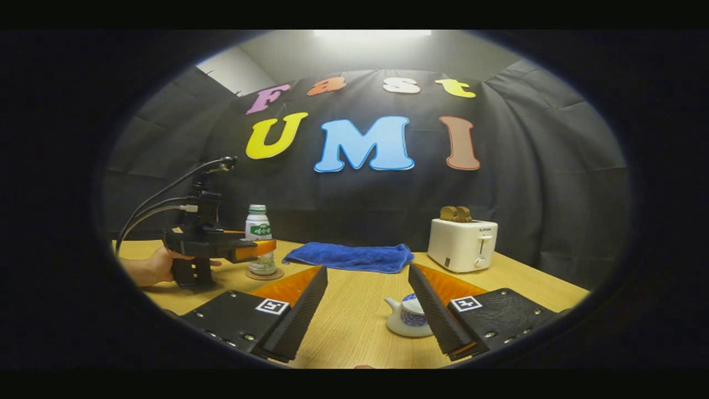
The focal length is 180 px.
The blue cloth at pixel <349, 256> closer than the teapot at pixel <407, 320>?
No
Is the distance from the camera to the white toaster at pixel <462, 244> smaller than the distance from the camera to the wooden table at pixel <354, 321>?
No
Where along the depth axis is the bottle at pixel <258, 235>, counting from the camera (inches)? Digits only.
13
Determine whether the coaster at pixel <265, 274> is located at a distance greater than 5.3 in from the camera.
Yes
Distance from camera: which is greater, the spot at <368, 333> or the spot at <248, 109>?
spot at <248, 109>
